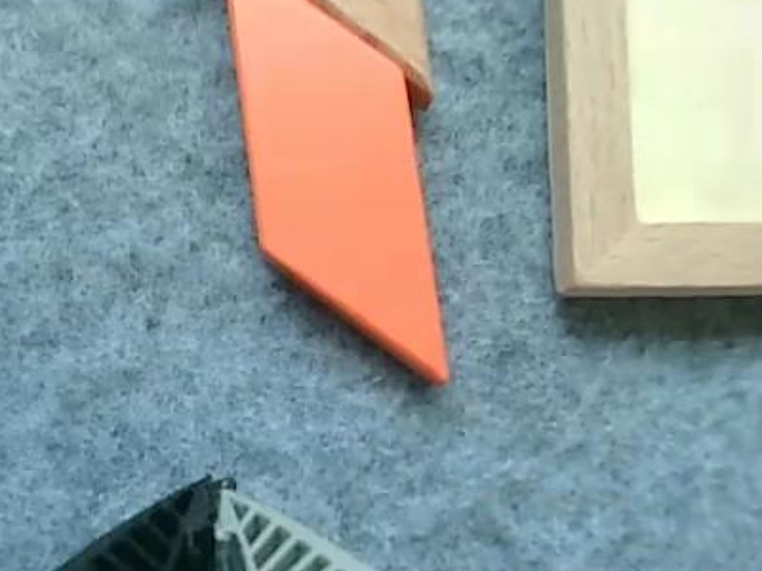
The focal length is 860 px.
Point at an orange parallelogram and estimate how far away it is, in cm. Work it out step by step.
Pixel: (340, 214)
Edge pixels: (251, 177), (413, 152)
Apparent size = sqrt((413 - 251)^2 + (177 - 152)^2) = 164 px
Actual size ≈ 2.4 cm
Depth = focal length * actual size / apparent size = 860 * 2.4 / 164 = 12.6 cm
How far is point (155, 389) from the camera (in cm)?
13.5
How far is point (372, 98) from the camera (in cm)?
12.9
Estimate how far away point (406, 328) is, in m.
0.127
